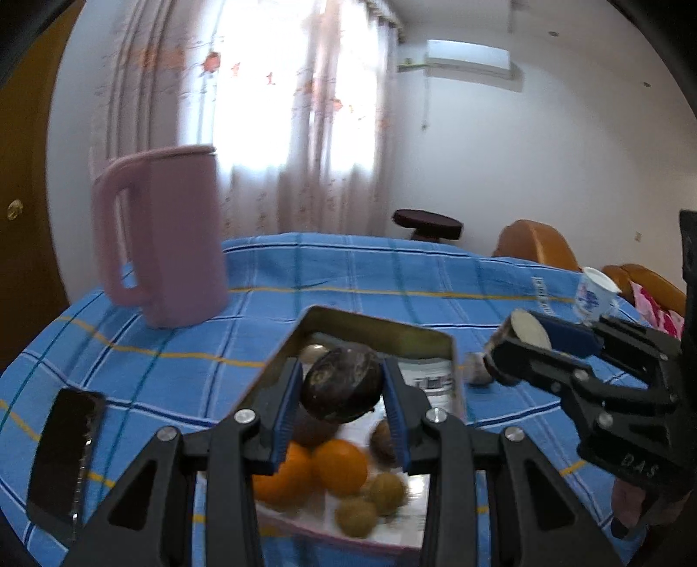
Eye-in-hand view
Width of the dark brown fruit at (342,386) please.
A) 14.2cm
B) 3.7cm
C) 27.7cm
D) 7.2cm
B
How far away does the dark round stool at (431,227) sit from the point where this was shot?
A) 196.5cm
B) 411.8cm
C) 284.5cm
A
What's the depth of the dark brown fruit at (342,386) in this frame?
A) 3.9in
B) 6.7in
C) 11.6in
A
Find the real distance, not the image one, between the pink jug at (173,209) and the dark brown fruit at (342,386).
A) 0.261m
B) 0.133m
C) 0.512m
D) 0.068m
A
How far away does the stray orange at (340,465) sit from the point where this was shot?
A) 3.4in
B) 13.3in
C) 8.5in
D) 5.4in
D
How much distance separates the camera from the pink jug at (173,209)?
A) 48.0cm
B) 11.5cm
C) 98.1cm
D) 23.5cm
D
